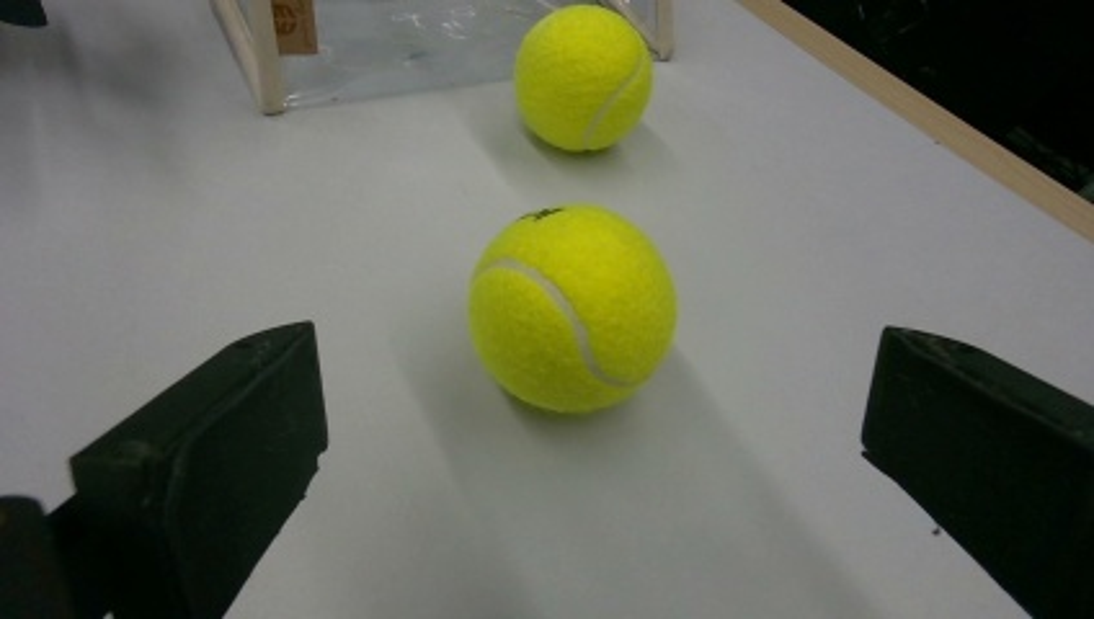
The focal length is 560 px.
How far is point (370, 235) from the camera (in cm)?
23.5
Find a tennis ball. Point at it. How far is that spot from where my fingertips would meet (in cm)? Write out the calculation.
Where the fingertips would meet: at (590, 341), depth ≈ 11.2 cm
Tennis ball: at (571, 308), depth ≈ 15.2 cm
Ahead = object depth - fingertip depth = 15.2 - 11.2 = 4.0 cm
Right of the fingertips ≈ -0.2 cm
Down from the fingertips ≈ -0.7 cm
Distance = √(ahead² + right² + down²) = √(4.0² + (-0.2)² + (-0.7)²) = 4.1 cm
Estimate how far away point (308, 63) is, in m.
0.30
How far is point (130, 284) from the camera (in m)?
0.20
